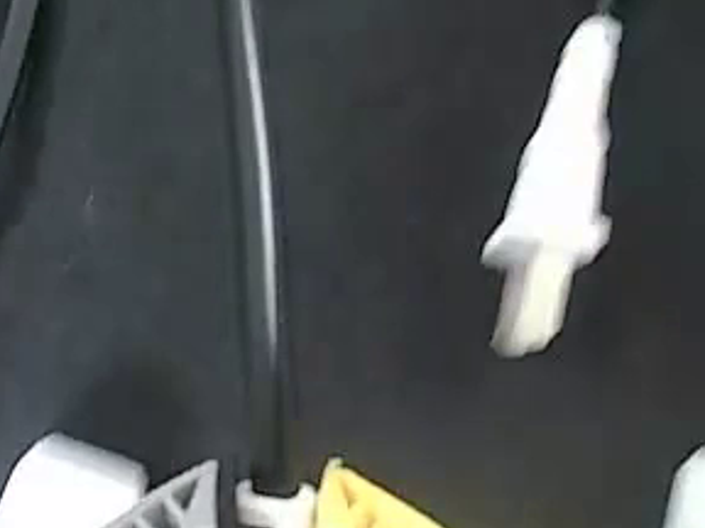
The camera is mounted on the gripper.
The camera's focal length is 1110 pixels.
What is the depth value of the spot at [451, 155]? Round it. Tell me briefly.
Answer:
Around 20 centimeters.
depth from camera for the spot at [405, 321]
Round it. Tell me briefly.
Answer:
It's 20 centimeters away.
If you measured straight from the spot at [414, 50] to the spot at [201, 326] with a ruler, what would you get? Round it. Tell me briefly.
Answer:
Just about 6 centimeters.
